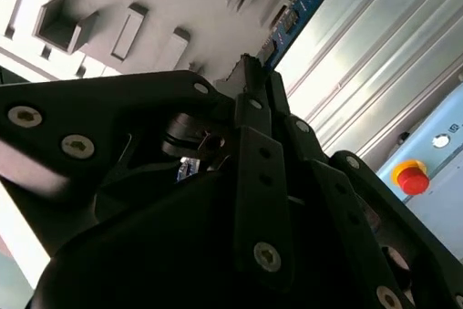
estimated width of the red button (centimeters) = 3.0
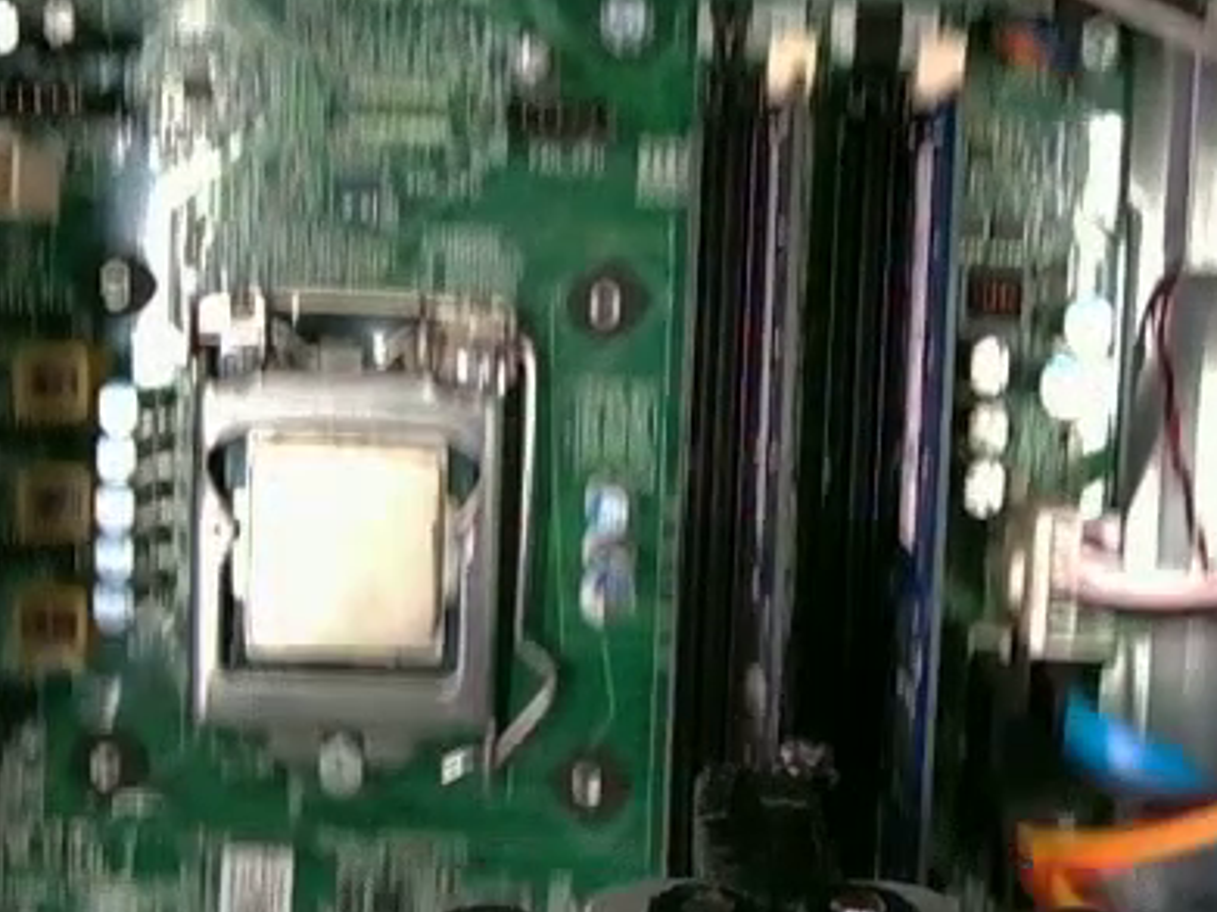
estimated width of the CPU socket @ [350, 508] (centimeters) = 4.6
